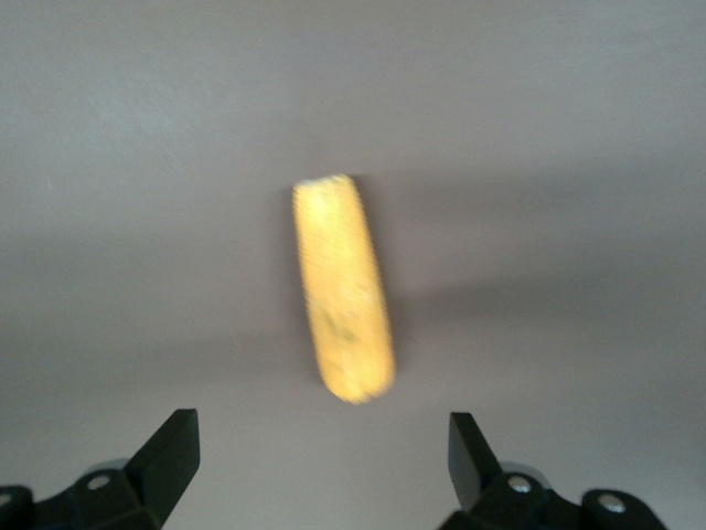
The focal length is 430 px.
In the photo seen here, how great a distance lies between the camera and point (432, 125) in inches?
11.06

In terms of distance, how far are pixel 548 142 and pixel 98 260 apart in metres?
0.325

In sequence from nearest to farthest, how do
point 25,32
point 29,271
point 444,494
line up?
point 25,32 < point 29,271 < point 444,494

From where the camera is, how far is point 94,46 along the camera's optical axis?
268mm

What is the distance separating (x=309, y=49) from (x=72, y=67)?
15.3cm

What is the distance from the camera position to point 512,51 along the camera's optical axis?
26.9 centimetres

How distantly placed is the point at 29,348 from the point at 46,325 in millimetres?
26

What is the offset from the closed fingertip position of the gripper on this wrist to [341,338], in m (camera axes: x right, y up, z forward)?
(0.002, 0.014, 0.111)

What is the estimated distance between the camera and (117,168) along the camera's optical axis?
28.9cm

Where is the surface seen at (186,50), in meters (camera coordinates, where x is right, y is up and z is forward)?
(-0.107, 0.137, 0.269)

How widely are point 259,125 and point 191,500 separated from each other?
0.317 meters

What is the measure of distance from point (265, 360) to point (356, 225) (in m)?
0.137

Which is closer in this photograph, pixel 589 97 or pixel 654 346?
pixel 589 97

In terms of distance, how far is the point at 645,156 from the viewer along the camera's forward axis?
0.286 metres

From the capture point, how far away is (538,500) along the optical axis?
9.9 centimetres

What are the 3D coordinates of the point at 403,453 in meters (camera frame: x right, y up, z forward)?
(0.039, -0.154, 0.352)

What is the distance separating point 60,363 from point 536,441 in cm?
38.6

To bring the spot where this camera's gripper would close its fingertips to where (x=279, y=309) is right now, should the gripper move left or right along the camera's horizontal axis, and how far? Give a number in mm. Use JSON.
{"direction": "left", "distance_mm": 46}

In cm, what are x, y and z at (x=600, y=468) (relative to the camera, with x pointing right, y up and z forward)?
(20.7, -17.1, 35.7)

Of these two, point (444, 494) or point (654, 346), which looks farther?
point (444, 494)

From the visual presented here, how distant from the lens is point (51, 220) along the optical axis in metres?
0.298

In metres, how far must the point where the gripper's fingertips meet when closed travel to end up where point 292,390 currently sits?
0.179

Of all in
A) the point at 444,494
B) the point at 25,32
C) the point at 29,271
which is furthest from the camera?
the point at 444,494

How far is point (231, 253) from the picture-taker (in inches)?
11.99

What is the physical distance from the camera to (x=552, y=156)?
286mm

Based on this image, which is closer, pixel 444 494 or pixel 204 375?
pixel 204 375

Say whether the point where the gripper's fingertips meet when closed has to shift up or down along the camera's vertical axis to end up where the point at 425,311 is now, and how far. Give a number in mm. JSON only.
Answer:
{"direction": "up", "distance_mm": 26}
